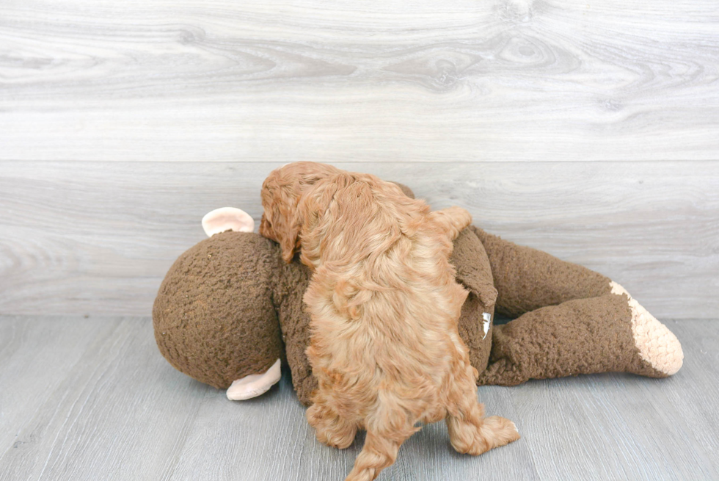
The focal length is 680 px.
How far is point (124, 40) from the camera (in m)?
0.831
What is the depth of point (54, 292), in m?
0.961
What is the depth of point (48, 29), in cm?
83.3
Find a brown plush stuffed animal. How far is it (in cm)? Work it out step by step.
Position in the image: (505, 277)
Endpoints: (156, 303), (677, 340)
Apparent span = sqrt((677 - 156)**2 + (340 - 303)**2) = 522 px
True span ~ 60.0 cm
Distance = focal length * true span / apparent span = 680 * 60.0 / 522 = 78.2 cm
